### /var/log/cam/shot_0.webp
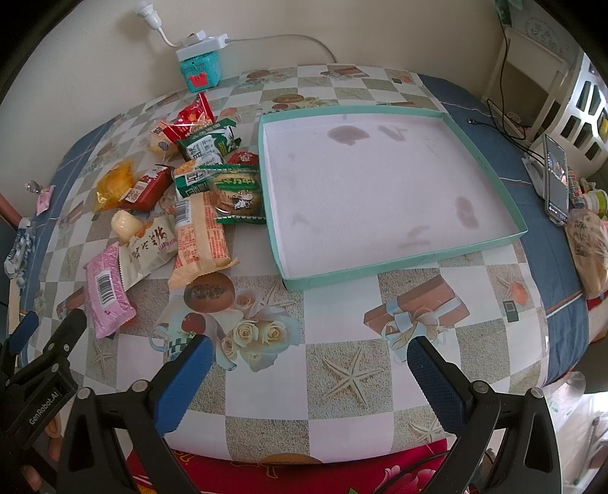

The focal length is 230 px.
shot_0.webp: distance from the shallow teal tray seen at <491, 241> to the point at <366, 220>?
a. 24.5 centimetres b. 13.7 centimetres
b

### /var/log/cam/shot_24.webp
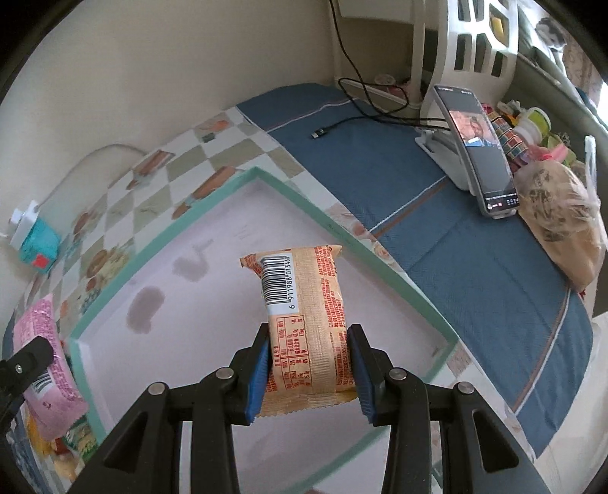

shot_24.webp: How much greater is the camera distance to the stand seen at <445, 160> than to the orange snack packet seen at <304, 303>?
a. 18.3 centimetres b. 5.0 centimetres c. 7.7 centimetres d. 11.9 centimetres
d

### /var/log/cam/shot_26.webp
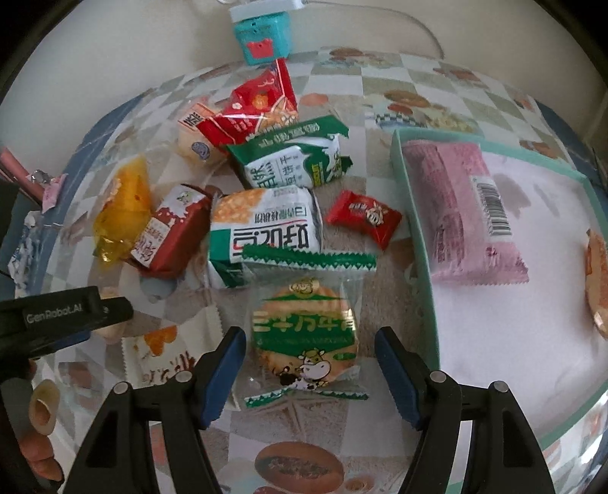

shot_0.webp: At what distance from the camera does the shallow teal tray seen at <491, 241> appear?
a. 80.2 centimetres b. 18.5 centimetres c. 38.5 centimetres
b

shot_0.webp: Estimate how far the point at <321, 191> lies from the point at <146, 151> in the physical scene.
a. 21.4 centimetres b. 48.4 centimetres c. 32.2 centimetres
c

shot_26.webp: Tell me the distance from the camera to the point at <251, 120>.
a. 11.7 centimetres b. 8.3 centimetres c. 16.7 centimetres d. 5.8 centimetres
a

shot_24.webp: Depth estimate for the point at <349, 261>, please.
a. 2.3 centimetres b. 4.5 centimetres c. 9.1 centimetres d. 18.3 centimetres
d

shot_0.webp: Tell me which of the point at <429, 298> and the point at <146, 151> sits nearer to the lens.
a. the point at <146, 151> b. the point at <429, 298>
b

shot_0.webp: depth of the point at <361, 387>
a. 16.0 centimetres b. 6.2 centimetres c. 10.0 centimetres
a

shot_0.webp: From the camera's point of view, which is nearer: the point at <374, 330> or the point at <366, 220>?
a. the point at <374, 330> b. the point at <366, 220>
a

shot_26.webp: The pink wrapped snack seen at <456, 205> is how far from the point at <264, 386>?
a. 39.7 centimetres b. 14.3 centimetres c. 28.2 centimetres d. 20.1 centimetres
b

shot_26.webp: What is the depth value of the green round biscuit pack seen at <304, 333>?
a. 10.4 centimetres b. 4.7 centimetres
a

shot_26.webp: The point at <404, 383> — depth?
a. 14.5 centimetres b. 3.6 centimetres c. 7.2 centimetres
c

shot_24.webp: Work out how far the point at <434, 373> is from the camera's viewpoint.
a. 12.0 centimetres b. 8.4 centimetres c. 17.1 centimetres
a

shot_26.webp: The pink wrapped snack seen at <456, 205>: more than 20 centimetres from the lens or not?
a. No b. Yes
a

